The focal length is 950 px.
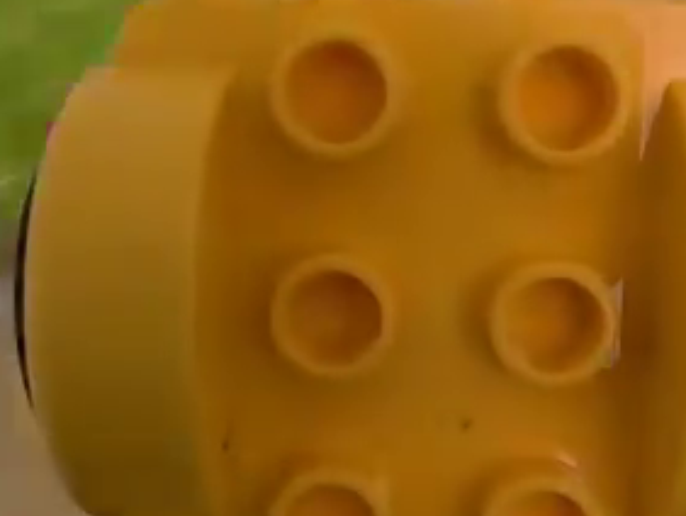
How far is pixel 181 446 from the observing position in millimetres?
69

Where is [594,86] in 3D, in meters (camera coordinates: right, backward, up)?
(0.019, -0.070, 0.013)

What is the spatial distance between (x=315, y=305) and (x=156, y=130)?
0.017 m

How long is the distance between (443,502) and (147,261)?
30mm

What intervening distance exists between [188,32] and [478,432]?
39mm

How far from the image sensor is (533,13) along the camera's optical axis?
72 mm

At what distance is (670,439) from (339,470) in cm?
2.5

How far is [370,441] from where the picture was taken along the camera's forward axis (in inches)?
2.93

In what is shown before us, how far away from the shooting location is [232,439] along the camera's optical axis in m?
0.075

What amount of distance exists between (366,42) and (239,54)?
0.037 feet

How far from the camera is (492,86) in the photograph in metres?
0.072

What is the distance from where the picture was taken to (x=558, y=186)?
72 mm

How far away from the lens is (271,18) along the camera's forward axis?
2.96 inches

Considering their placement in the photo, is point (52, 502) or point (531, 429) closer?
point (531, 429)

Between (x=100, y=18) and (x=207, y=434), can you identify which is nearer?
(x=207, y=434)

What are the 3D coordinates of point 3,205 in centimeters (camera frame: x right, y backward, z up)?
(-7.7, -22.4, 1.2)

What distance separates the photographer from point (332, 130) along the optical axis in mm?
72

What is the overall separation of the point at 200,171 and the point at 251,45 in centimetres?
1.4

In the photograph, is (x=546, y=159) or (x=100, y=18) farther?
(x=100, y=18)

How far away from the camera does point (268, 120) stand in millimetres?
74

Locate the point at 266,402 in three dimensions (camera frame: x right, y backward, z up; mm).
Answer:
(-6, -75, -11)
